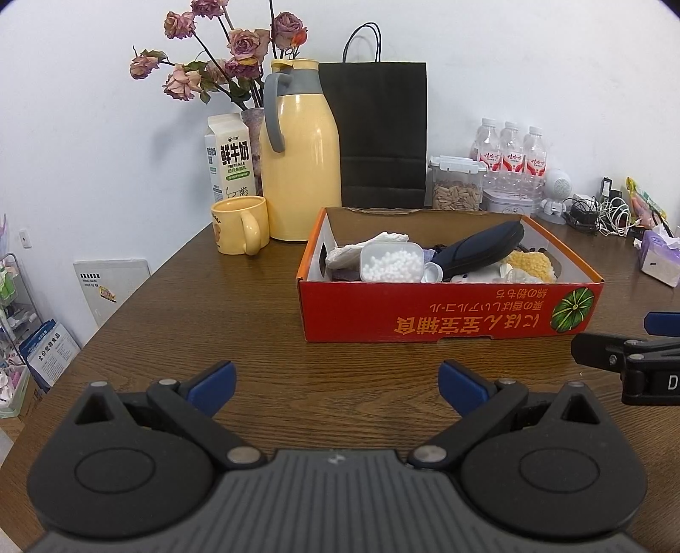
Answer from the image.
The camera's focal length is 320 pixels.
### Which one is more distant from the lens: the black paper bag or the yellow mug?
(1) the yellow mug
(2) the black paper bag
(2) the black paper bag

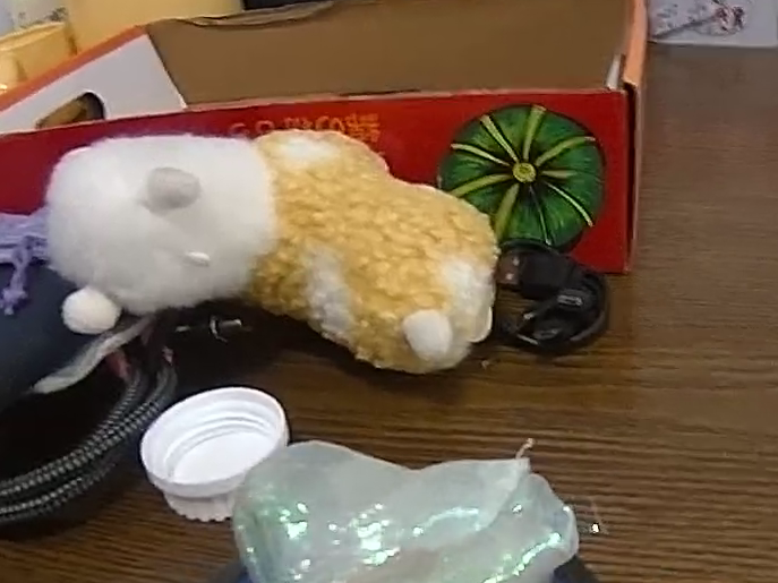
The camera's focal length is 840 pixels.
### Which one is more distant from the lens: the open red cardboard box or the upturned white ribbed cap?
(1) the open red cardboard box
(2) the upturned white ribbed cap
(1) the open red cardboard box

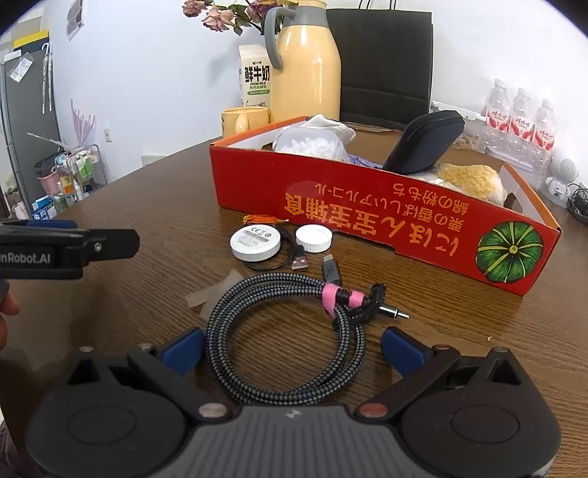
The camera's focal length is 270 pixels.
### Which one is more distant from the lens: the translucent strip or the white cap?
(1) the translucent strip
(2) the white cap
(2) the white cap

